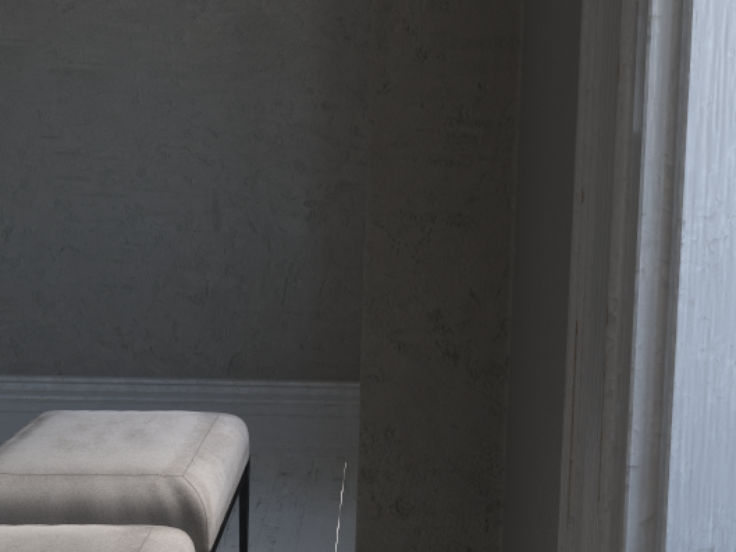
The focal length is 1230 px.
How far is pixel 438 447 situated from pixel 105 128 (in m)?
3.26

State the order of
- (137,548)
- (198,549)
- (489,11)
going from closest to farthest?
(489,11), (137,548), (198,549)

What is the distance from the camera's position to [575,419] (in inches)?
35.9

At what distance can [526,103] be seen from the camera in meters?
1.54

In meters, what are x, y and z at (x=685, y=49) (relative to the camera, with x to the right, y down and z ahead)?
(0.19, -0.13, 0.71)

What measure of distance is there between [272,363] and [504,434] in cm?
313

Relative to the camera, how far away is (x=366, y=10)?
15.1 feet

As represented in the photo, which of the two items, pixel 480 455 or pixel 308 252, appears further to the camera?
pixel 308 252

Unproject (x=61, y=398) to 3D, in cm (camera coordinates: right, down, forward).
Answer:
(-112, 45, 473)

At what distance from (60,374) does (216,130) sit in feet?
3.53

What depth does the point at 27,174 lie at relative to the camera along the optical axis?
4678mm

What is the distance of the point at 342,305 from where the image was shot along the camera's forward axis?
15.5ft

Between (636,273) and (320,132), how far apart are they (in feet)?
13.0

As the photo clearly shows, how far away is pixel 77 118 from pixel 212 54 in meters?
0.54

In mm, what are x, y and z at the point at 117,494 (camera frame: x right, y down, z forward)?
(-529, 466, 2737)

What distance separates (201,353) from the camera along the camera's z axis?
4744 millimetres

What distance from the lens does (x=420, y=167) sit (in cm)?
162

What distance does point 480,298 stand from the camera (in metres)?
1.64

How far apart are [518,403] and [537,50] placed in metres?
0.44

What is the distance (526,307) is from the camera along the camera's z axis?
58.4 inches

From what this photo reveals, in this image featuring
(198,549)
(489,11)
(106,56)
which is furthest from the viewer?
(106,56)

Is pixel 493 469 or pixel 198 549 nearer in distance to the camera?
pixel 493 469

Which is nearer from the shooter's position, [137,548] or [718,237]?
[718,237]
